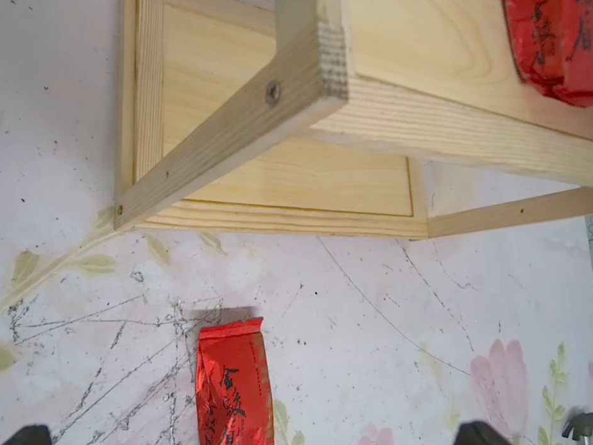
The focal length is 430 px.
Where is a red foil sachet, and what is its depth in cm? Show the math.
Location: (234, 376)
Edges: (197, 410), (271, 402)
Size in pixels = √((271 - 197)² + (410 - 402)²) = 74 px
Physical size ≈ 5.4 cm
Distance = focal length × physical size / size in pixels = 430 × 5.4 / 74 = 31.4 cm
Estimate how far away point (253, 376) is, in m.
0.312
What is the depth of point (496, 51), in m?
0.184
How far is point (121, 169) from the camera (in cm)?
29.0
